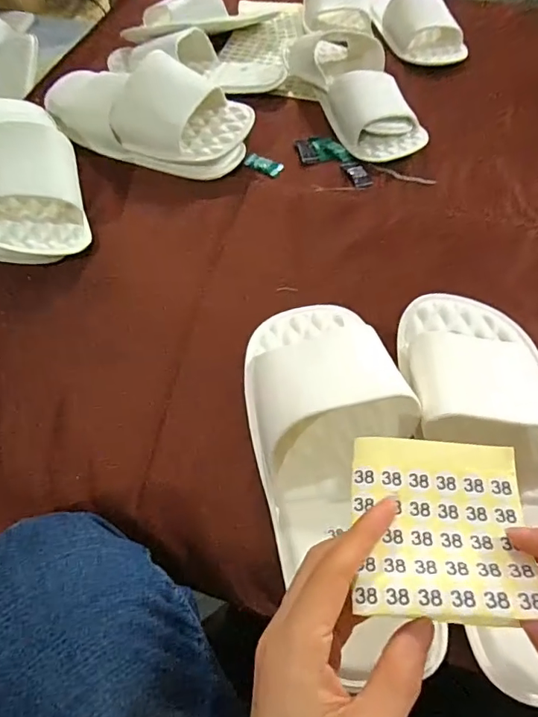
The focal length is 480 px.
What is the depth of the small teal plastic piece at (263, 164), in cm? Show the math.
Opposite edges: (244, 159), (281, 172)
Physical span ≈ 4.5 cm
Span in the image = sqrt((281 - 244)^2 + (172 - 159)^2) = 39 px
Depth = focal length * physical span / span in the image = 480 * 4.5 / 39 = 55.4 cm
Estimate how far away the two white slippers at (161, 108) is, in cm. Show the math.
Opposite edges: (45, 94), (245, 153)
Physical span ≈ 23.2 cm
Span in the image = sqrt((245 - 45)^2 + (153 - 94)^2) = 209 px
Depth = focal length * physical span / span in the image = 480 * 23.2 / 209 = 53.3 cm
